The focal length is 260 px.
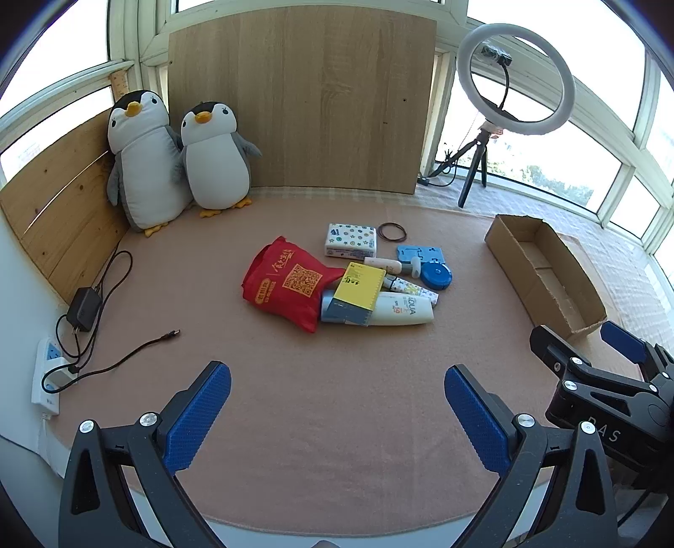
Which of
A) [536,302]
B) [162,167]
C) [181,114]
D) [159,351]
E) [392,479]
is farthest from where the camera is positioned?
[181,114]

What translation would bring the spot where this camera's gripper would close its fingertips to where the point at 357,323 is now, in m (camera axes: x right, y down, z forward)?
(0.021, 0.006, 0.157)

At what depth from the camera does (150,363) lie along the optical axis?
260mm

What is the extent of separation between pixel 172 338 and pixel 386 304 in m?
0.280

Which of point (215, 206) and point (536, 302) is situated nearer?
point (536, 302)

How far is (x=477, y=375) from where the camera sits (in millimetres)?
279

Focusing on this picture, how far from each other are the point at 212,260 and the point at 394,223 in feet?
1.050

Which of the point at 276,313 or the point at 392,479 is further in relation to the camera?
the point at 276,313

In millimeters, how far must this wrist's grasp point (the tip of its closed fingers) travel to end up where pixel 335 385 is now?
158

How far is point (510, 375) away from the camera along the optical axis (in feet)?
0.913

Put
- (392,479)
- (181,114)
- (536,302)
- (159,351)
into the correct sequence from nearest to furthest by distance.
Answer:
1. (392,479)
2. (159,351)
3. (536,302)
4. (181,114)

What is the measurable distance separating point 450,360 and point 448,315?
68 millimetres

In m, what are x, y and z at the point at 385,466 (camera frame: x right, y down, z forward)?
(0.047, 0.181, 0.215)

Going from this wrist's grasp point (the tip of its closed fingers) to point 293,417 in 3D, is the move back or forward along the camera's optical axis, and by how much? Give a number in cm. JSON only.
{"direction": "forward", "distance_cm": 11.5}

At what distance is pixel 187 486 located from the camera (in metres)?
0.178

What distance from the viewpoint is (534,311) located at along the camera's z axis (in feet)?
1.063

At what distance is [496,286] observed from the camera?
0.375 metres

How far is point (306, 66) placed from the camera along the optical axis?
35.4 centimetres

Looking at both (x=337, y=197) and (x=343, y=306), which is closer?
(x=343, y=306)

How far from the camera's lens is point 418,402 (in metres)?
0.261

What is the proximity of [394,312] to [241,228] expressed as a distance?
0.974 ft

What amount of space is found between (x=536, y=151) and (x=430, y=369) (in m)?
0.771

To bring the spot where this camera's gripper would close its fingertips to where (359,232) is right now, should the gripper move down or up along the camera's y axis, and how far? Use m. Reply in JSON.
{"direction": "up", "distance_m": 0.119}

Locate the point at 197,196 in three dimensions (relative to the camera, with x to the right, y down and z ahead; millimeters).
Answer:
(-262, -169, 410)

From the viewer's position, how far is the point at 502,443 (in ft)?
0.187

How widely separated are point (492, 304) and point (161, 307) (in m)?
0.497

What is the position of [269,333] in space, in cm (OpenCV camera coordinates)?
(-8.4, 5.6, 30.6)
